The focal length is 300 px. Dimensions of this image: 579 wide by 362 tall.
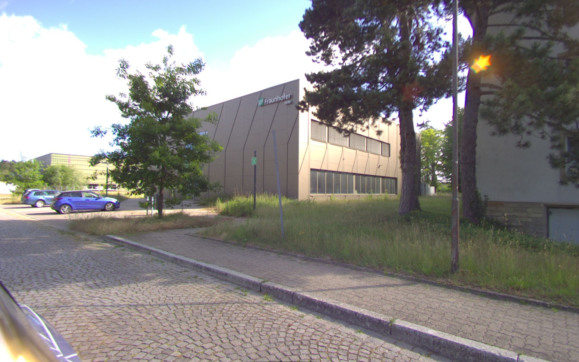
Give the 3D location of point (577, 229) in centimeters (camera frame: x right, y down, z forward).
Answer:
(1301, 213, 1338)

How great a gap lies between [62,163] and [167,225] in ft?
286

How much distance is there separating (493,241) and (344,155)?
22517 millimetres

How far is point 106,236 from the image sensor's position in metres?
9.72

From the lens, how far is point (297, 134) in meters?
23.7

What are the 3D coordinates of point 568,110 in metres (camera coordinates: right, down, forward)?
(5.90, -1.42, 6.27)

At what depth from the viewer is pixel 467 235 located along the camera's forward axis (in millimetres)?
8078

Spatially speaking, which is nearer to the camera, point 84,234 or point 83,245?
point 83,245

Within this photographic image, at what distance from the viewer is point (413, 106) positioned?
28.2ft

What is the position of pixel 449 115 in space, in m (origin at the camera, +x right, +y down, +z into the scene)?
(26.29, -10.08, 48.09)

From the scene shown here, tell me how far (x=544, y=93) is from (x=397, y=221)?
5.68m

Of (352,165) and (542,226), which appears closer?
(542,226)

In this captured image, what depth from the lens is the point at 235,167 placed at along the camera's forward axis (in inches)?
1126

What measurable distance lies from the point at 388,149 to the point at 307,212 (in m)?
23.6

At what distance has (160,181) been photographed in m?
13.4

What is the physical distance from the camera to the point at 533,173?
14.2m

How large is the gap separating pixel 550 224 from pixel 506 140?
426 cm

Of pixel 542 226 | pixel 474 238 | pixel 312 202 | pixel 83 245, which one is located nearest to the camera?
pixel 474 238

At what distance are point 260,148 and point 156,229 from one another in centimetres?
1685

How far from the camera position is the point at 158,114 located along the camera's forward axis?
1341cm

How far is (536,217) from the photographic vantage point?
13978mm

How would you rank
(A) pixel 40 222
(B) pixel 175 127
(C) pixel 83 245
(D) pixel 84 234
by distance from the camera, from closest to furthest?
(C) pixel 83 245
(D) pixel 84 234
(B) pixel 175 127
(A) pixel 40 222

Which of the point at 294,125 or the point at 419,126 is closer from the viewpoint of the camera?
the point at 419,126
